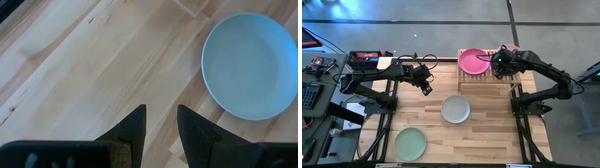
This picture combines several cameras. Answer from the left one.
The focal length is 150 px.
Along the approach direction, how far is the off-white plate @ <252, 65> past the fingertips? Roughly is fine. Reply in plain English. The approach-axis offset between the TCP and the off-white plate @ <252, 65> is 8 in.
Lateral offset, tool tip to the off-white plate @ <252, 65>? Roughly is fine. Reply in plain English. To be in line with the off-white plate @ <252, 65>, the fingertips should slide 8 in to the right.
